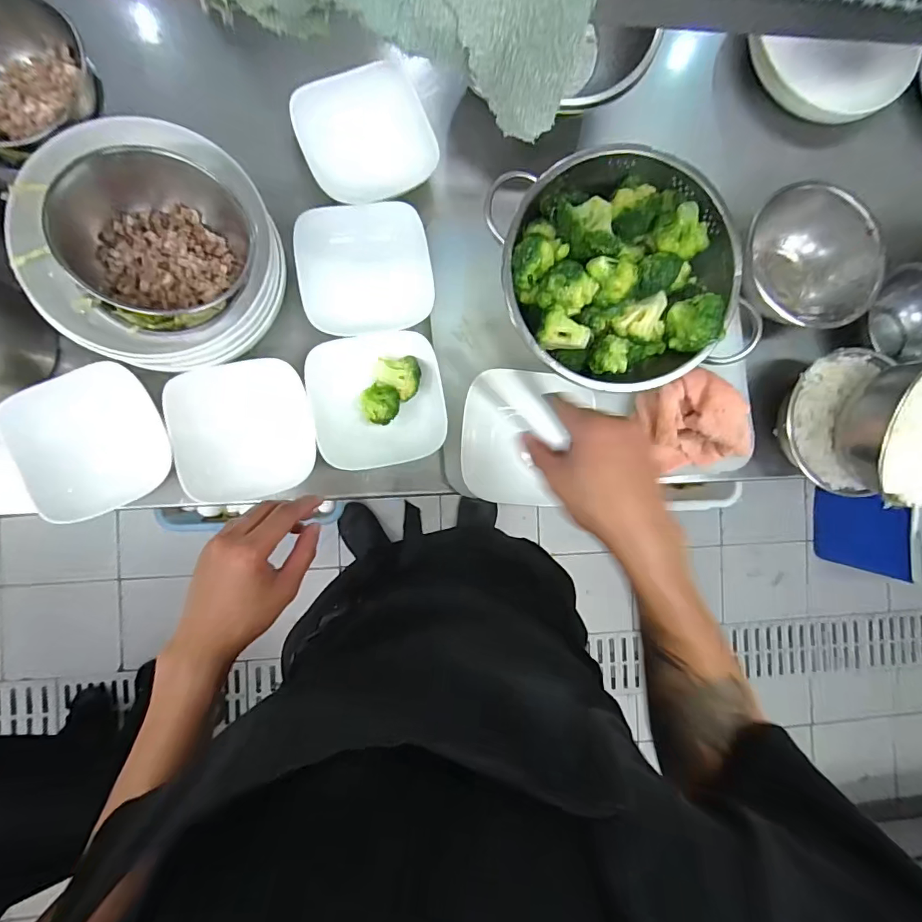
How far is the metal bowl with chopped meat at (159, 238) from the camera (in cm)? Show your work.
Opposite edges: (42, 230), (251, 230)
True size: about 18.7 cm
Apparent size = 251 - 42 = 209 px
Focal length: about 470 px
Depth = focal length * true size / apparent size = 470 * 18.7 / 209 = 42.1 cm
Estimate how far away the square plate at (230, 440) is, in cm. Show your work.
Opposite edges: (166, 429), (315, 429)
True size: about 16.7 cm
Apparent size = 315 - 166 = 149 px
Depth = focal length * true size / apparent size = 470 * 16.7 / 149 = 52.7 cm
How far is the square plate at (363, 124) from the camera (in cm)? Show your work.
Opposite edges: (341, 73), (392, 199)
True size: about 15.9 cm
Apparent size = sqrt((392 - 341)^2 + (199 - 73)^2) = 136 px
Depth = focal length * true size / apparent size = 470 * 15.9 / 136 = 54.9 cm
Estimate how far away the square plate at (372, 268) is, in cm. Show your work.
Opposite edges: (295, 268), (432, 269)
True size: about 15.6 cm
Apparent size = sqrt((432 - 295)^2 + (269 - 268)^2) = 137 px
Depth = focal length * true size / apparent size = 470 * 15.6 / 137 = 53.5 cm
